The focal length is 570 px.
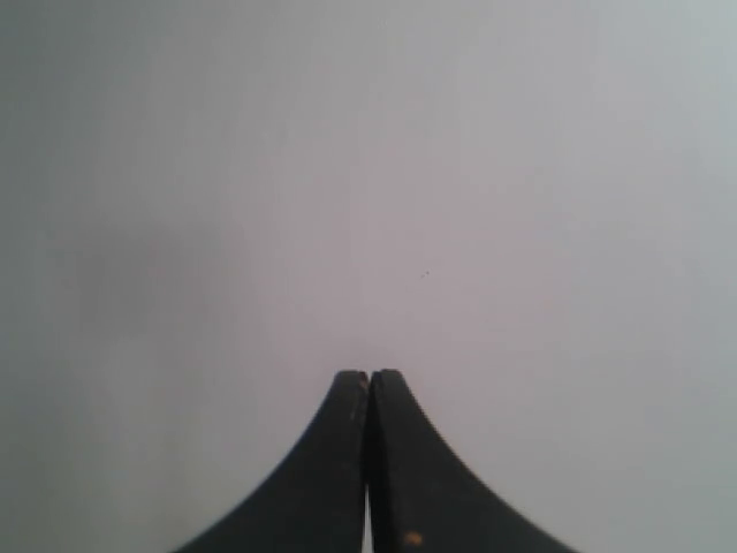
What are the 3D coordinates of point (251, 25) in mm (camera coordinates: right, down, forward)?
(-91, -181, 452)

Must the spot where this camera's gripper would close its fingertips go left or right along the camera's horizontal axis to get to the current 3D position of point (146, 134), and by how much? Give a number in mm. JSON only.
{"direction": "left", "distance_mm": 174}

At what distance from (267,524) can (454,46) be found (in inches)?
16.61

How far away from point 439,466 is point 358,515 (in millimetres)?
17

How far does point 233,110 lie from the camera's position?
0.447 m

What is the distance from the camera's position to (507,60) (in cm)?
42.9

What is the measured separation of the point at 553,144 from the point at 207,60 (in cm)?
27.5

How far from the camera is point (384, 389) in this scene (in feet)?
0.349

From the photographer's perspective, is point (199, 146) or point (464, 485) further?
point (199, 146)

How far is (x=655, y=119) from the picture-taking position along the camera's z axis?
413 mm

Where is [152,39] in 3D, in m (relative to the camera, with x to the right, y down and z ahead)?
(-0.172, -0.172, 0.459)

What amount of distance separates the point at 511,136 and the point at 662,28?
0.134m

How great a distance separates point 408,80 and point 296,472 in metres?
0.395

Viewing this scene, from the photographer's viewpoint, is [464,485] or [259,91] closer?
[464,485]

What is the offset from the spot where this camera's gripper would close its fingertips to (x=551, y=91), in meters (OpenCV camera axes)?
(0.137, -0.153, 0.304)

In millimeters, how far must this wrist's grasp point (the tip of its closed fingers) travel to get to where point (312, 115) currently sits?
352

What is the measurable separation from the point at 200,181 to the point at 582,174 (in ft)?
0.943

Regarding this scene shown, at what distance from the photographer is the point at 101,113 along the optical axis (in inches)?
18.01

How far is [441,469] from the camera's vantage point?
8.0cm

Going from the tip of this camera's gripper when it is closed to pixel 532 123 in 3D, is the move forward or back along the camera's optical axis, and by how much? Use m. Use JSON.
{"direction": "forward", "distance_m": 0.302}

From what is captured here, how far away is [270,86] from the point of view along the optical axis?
0.446m

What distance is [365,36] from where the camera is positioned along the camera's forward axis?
44.2cm

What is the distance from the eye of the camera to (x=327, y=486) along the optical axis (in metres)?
0.074

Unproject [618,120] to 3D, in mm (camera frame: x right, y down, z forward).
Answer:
(183, -98, 416)
